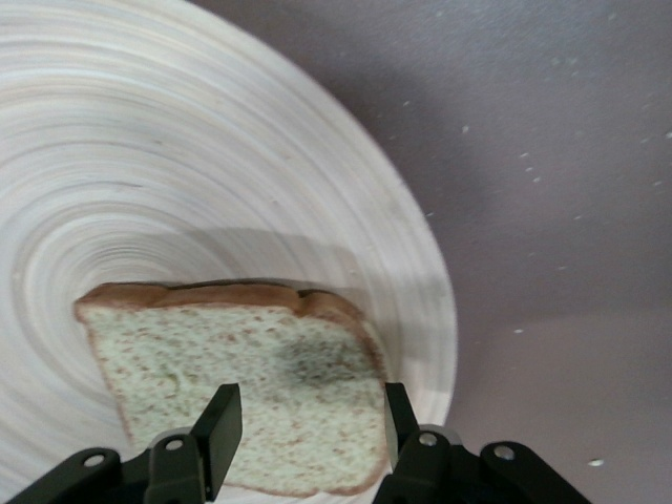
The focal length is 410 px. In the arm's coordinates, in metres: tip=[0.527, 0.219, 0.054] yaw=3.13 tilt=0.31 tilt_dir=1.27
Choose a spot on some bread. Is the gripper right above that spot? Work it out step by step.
Bread: at (242, 368)
Going straight down, the gripper lands at: (317, 371)
Gap right in the picture ≈ -0.035 m
Gap up in the picture ≈ -0.001 m
Picture right, in the arm's axes = (cos(yaw), sin(yaw)) = (cos(3.13), sin(3.13)) = (-1.000, 0.012)
Picture up, in the arm's axes = (-sin(yaw), cos(yaw)) = (-0.012, -1.000)
Move = gap right × picture right + gap up × picture up = -0.035 × (-1.000, 0.012) + (-0.001) × (-0.012, -1.000) = (0.035, 0.001) m
New position = tip + move = (0.527, 0.219) + (0.035, 0.001) = (0.562, 0.220) m
Length of the move = √(0.035² + 0.001²) = 0.035 m
Lined up (within 0.02 m)? 0.035 ≥ 0.02, so no
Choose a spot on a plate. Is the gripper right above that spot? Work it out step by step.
Plate: at (210, 158)
Going straight down, the gripper lands at: (317, 371)
Gap right in the picture ≈ -0.043 m
Gap up in the picture ≈ 0.091 m
Picture right, in the arm's axes = (cos(yaw), sin(yaw)) = (cos(3.13), sin(3.13)) = (-1.000, 0.012)
Picture up, in the arm's axes = (-sin(yaw), cos(yaw)) = (-0.012, -1.000)
Move = gap right × picture right + gap up × picture up = -0.043 × (-1.000, 0.012) + 0.091 × (-0.012, -1.000) = (0.042, -0.092) m
New position = tip + move = (0.527, 0.219) + (0.042, -0.092) = (0.569, 0.127) m
Length of the move = √(0.042² + (-0.092)²) = 0.101 m
Lined up (within 0.02 m)? 0.101 ≥ 0.02, so no
